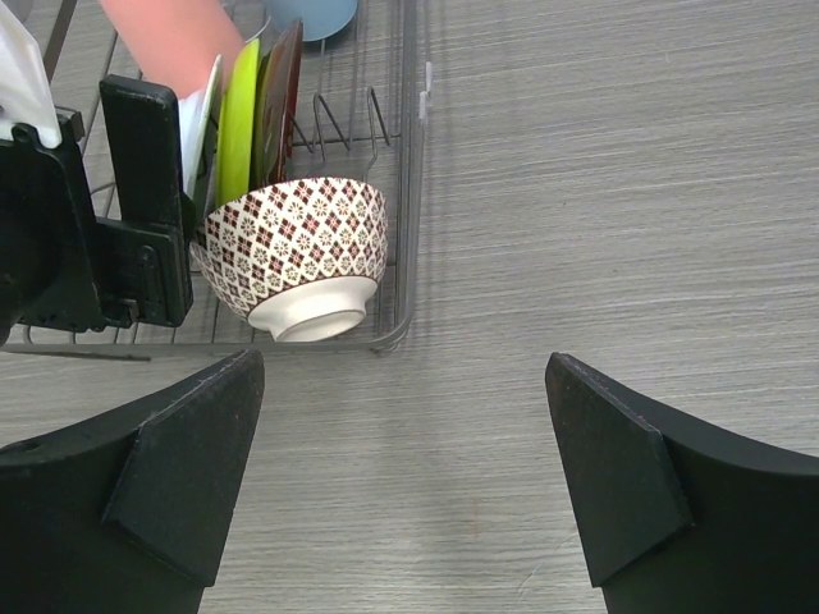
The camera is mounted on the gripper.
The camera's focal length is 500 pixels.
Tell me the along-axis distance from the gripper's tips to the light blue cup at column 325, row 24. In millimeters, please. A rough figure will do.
362 mm
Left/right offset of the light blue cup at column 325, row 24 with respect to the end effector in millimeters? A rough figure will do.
left: 70 mm
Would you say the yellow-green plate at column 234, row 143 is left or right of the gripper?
left
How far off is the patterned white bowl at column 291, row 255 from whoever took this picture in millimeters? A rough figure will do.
247 mm
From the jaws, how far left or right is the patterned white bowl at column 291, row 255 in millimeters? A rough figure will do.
left: 57 mm
